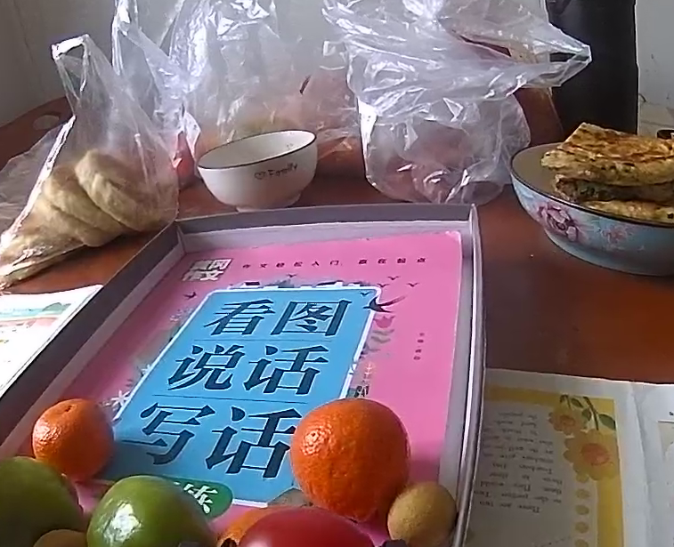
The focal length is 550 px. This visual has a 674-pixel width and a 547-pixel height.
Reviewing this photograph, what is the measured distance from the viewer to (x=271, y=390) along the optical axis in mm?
257

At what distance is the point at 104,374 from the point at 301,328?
0.12 metres

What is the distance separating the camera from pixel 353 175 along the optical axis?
1.820ft

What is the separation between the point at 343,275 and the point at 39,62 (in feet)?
4.42

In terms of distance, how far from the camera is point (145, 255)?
37.5 cm

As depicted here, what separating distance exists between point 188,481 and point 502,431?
5.48 inches

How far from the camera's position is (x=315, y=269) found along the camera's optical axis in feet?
1.21

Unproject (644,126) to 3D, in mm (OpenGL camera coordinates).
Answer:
(442, 241, -694)

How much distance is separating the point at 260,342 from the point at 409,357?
0.271 ft

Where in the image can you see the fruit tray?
(467,363)

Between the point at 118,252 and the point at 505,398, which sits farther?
the point at 118,252

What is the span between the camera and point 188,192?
0.60m

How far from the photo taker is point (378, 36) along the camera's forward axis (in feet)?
1.48

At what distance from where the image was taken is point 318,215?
15.41 inches

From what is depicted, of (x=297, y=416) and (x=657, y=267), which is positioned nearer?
(x=297, y=416)

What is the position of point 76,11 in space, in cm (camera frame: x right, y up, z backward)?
(-62.7, 71.9, -118.0)

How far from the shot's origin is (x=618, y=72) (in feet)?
1.67

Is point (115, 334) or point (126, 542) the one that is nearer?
point (126, 542)
